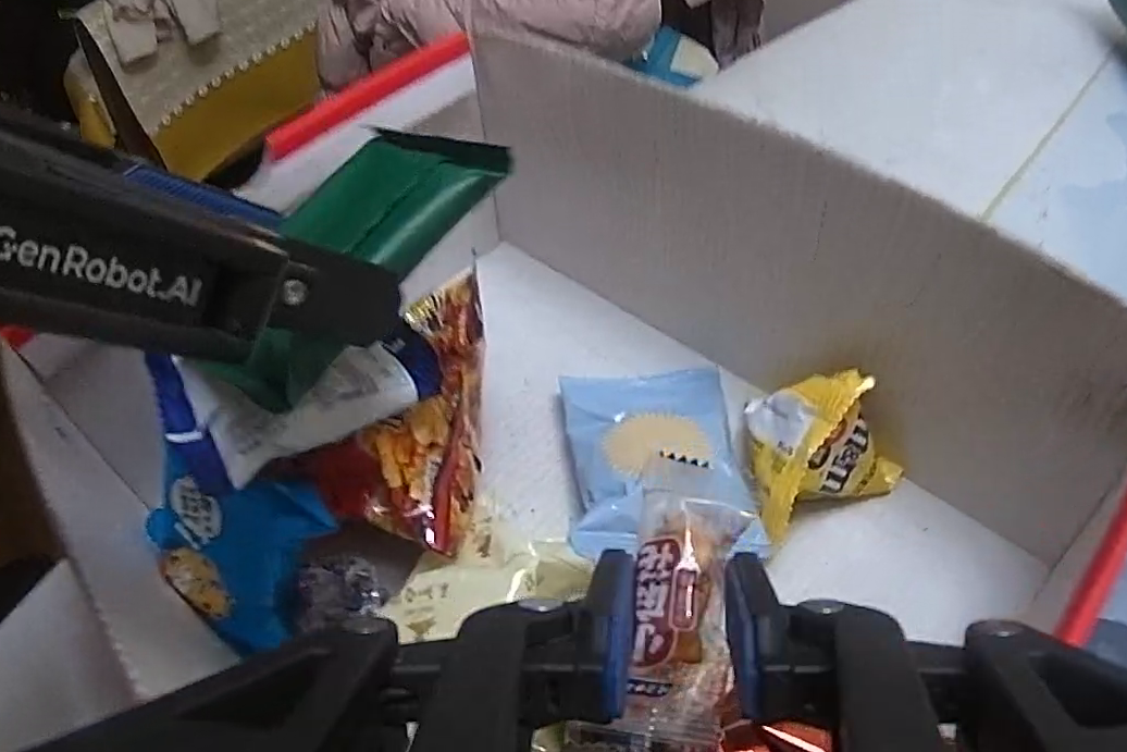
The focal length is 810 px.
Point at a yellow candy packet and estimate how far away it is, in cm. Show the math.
Position in the image: (808, 438)
Edges: (796, 383), (833, 498)
Span in the image = √((833 − 796)² + (498 − 383)²) = 121 px
Actual span ≈ 3.9 cm
Distance = focal length × actual span / span in the image = 810 × 3.9 / 121 = 26.1 cm
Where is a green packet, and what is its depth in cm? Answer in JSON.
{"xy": [404, 192], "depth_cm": 18.5}
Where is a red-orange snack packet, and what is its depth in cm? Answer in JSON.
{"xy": [404, 477], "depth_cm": 22.0}
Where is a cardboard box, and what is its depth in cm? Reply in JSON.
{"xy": [657, 231], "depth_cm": 28.7}
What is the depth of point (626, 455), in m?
0.257
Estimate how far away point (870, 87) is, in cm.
45.4
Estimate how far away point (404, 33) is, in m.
0.833
